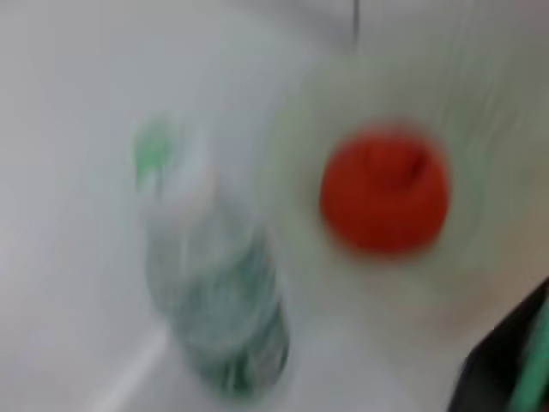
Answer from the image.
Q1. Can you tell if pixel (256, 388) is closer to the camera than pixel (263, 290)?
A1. No

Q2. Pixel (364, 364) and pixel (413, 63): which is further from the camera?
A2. Pixel (413, 63)

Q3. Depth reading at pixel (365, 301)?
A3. 32.8 cm

